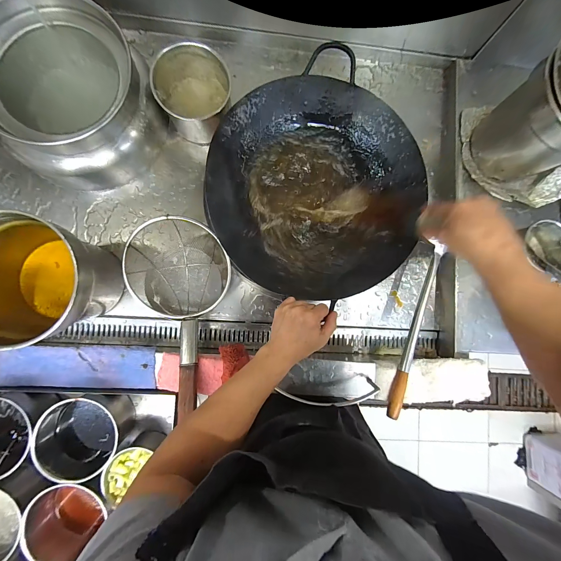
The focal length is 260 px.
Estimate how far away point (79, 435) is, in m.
0.51
